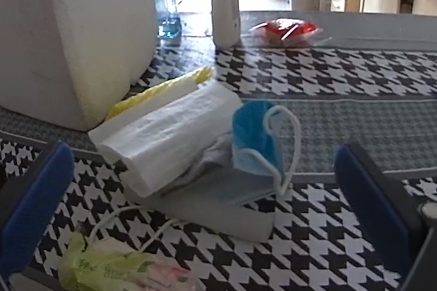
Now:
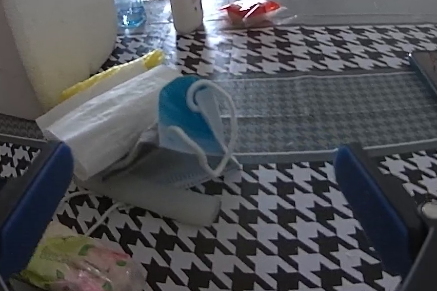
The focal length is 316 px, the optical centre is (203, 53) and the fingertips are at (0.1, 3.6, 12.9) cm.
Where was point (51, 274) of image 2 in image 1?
out of view
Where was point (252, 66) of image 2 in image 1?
[293, 87]
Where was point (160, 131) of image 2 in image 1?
[234, 153]
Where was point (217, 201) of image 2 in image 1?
[270, 218]
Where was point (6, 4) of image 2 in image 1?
[58, 11]
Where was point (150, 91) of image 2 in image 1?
[207, 110]
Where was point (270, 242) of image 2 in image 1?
[321, 257]
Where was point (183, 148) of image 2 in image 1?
[258, 171]
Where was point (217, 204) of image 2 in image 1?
[271, 221]
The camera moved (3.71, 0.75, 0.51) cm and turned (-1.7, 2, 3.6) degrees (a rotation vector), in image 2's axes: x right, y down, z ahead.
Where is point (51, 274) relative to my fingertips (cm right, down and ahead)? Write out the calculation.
In image 1: out of view, so can't triangulate
Depth ≈ 11.4 cm
Right of the camera ≈ -7.6 cm
Down from the camera ≈ 11.0 cm
Offset = (right, down, depth) - fingertips = (-7.6, 11.0, 11.4) - (0.1, 3.6, 12.9) = (-7.7, 7.4, -1.5) cm
Between the fingers? no
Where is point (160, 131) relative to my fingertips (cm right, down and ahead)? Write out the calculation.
In image 1: (234, 153)
Lens distortion: small
With the camera's turn undone = (234, 153) rotated by (1.7, -2, -3.6) degrees = (229, 141)
Parallax in x = 229 - 160 = 69 px
Pixels from centre = 229 - 203 = 26 px
Depth = (focal length * move right - pixels from centre * move ahead) / parallax = (316 * 3.71 - 26 * 0.51) / 69 = (1172.36 - 13.26) / 69 = 1159.1 / 69 = 16.8 cm
Right of the camera ≈ -2.4 cm
Down from the camera ≈ 4.3 cm
Offset = (right, down, depth) - fingertips = (-2.4, 4.3, 16.8) - (0.1, 3.6, 12.9) = (-2.5, 0.7, 3.9) cm
Between the fingers? no
